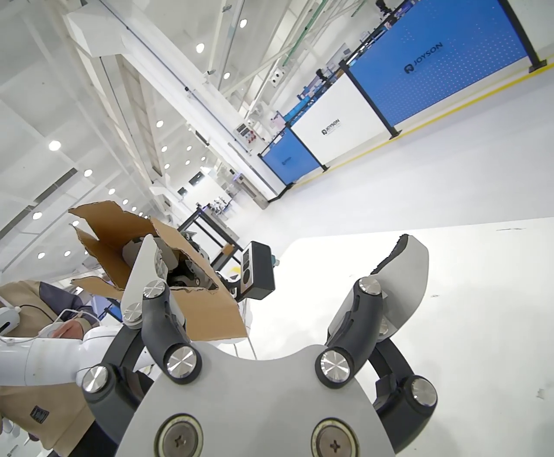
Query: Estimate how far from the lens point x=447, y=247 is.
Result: About 34.1 cm.
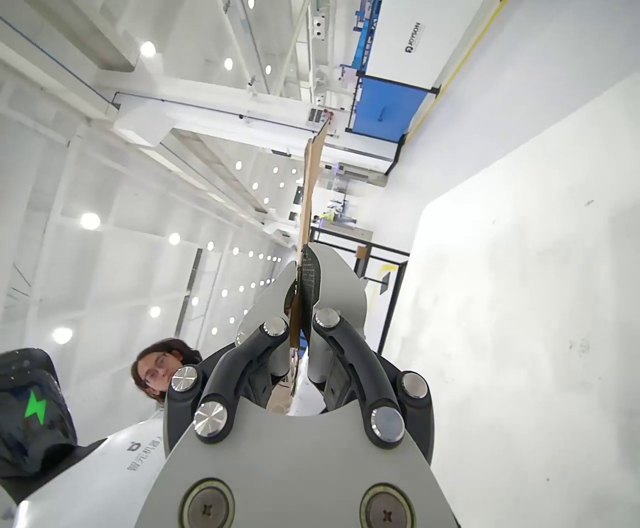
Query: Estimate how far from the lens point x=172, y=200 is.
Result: About 431.5 cm.
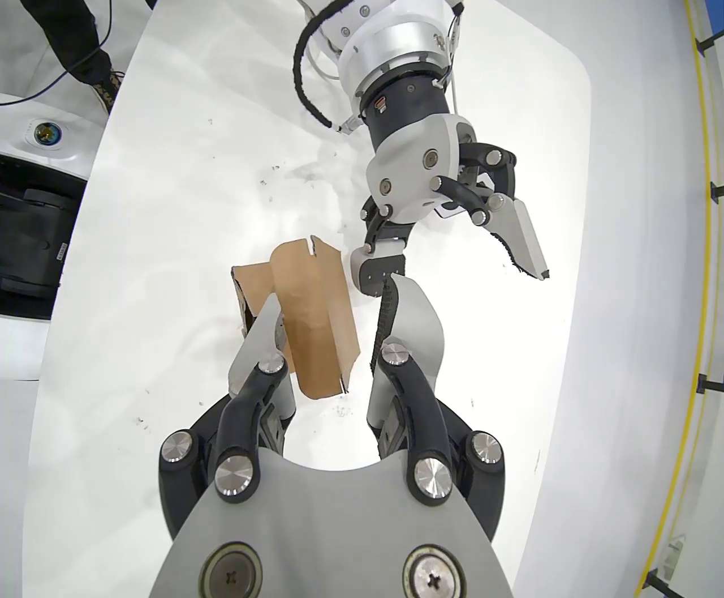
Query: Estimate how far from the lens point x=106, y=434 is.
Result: About 24.1 cm.
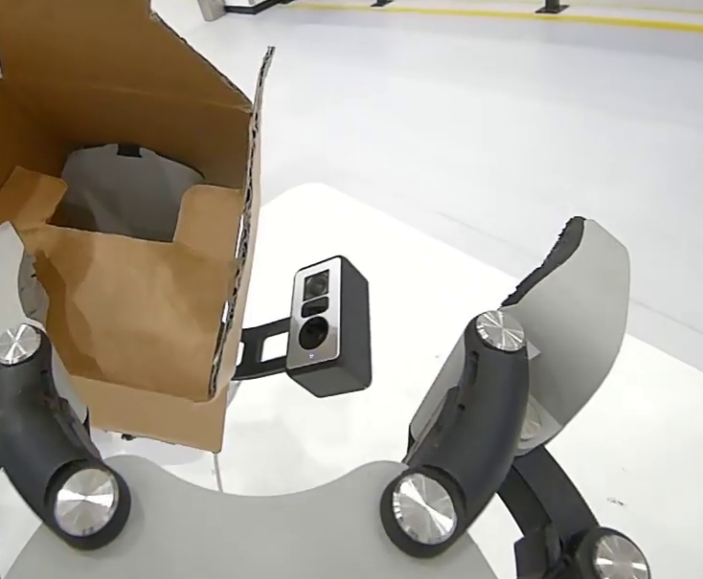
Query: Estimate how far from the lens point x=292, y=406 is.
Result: About 50.7 cm.
